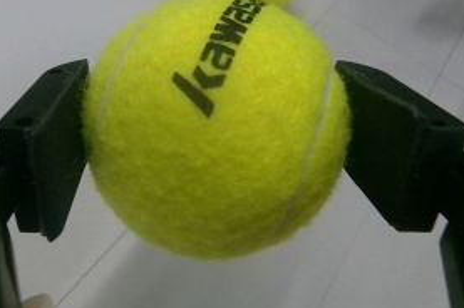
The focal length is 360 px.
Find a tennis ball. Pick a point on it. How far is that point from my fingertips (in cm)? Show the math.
Where the fingertips would meet: pixel (203, 101), depth ≈ 10.8 cm
Tennis ball: pixel (215, 114), depth ≈ 7.8 cm
Forward = object depth − fingertip depth = 7.8 − 10.8 = -3.0 cm
Right of the fingertips ≈ 0.1 cm
Down from the fingertips ≈ 0.4 cm
Straight-line distance = √(forward² + right² + down²) = √((-3.0)² + 0.1² + 0.4²) = 3.0 cm
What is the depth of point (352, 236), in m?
0.190
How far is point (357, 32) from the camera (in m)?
0.274
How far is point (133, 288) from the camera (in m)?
0.162
